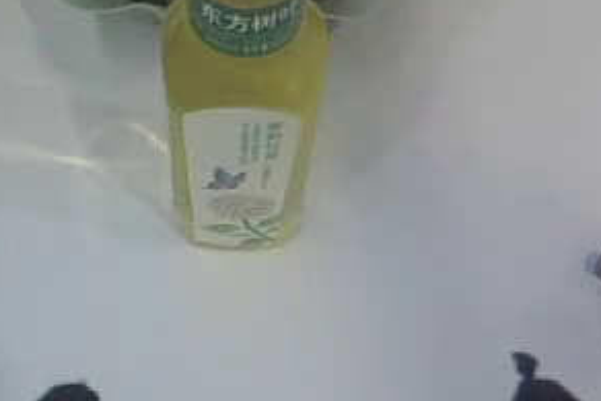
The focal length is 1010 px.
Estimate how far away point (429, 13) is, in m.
0.548
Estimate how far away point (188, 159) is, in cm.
39.9
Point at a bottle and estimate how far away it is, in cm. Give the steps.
Location: (245, 46)
Edge pixels: (163, 48), (328, 48)
Apparent size = 328 - 163 = 165 px
Physical size: about 5.9 cm
Depth = focal length * physical size / apparent size = 1010 * 5.9 / 165 = 36.1 cm
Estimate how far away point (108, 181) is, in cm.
48.8
